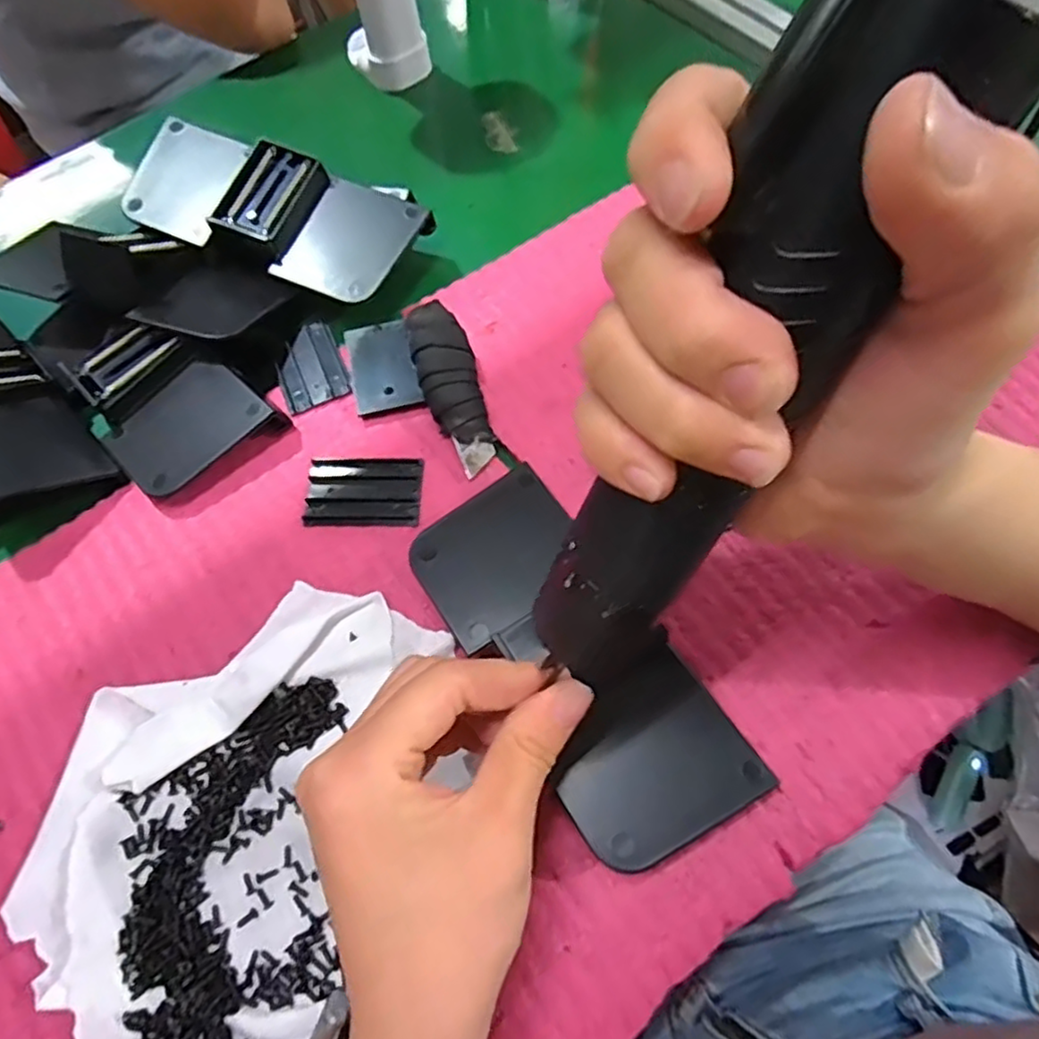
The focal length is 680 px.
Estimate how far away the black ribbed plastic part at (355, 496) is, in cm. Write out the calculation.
Opposite edges: (307, 492), (421, 492)
Actual size: about 5.5 cm
Apparent size = 421 - 307 = 114 px
Distance from the camera = focal length * actual size / apparent size = 680 * 5.5 / 114 = 32.8 cm
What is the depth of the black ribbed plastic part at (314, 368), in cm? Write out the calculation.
Opposite edges: (303, 326), (332, 400)
Actual size: about 4.2 cm
Apparent size = sqrt((332 - 303)^2 + (400 - 326)^2) = 79 px
Distance from the camera = focal length * actual size / apparent size = 680 * 4.2 / 79 = 36.2 cm
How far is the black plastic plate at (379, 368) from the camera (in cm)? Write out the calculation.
Opposite edges: (371, 325), (392, 412)
Actual size: about 4.7 cm
Apparent size = sqrt((392 - 371)^2 + (412 - 325)^2) = 89 px
Distance from the camera = focal length * actual size / apparent size = 680 * 4.7 / 89 = 35.9 cm
